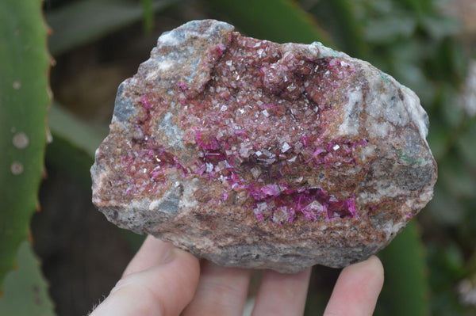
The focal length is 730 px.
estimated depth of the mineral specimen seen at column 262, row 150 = 22.9 centimeters
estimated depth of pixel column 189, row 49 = 23.7 centimeters
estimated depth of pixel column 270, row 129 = 23.1 centimeters
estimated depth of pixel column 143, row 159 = 23.8 centimeters
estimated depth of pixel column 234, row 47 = 23.8 centimeters
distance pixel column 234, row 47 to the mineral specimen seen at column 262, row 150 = 3.6 centimeters
